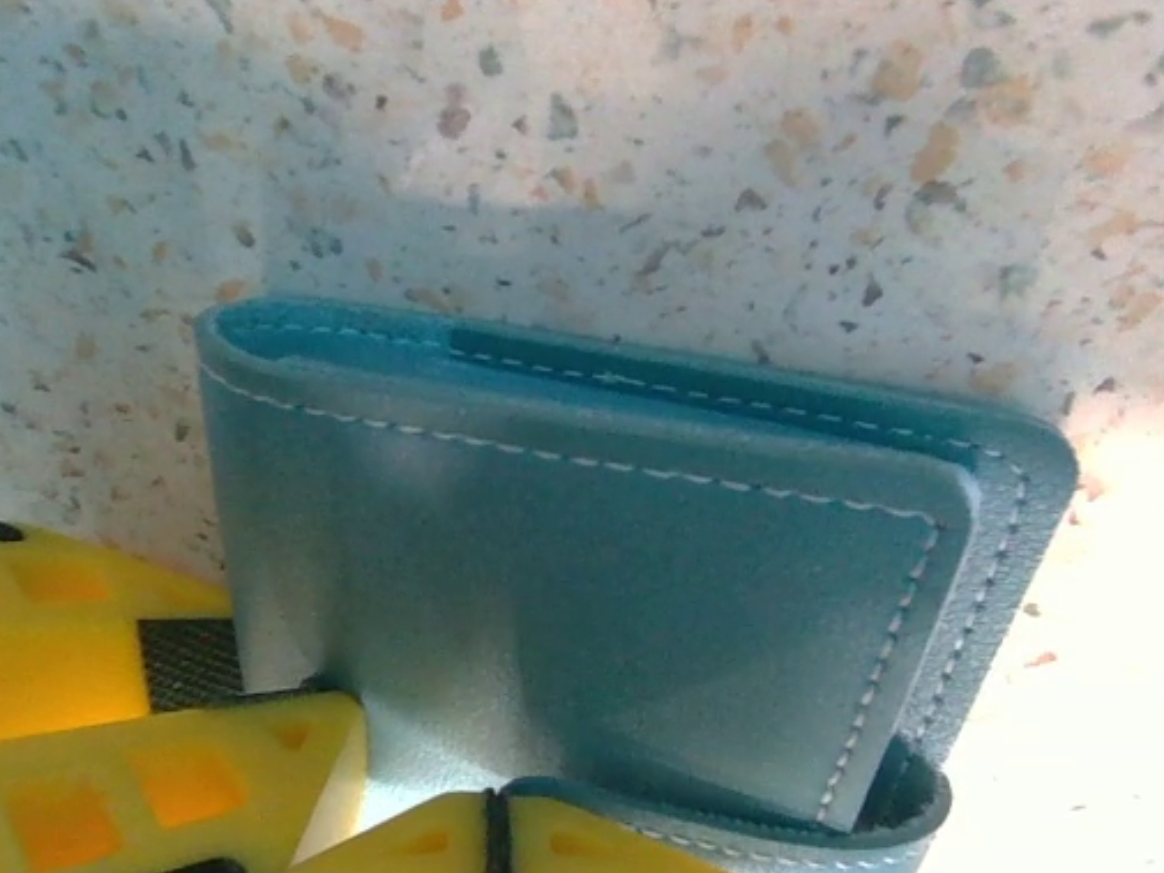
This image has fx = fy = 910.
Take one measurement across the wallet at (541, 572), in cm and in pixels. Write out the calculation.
Actual size ≈ 8.0 cm
Edge pixels: (216, 490), (981, 683)
Size in pixels = √((981 − 216)² + (683 − 490)²) = 789 px
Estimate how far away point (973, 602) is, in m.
0.085
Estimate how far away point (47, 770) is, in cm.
7.6
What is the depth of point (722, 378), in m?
0.083
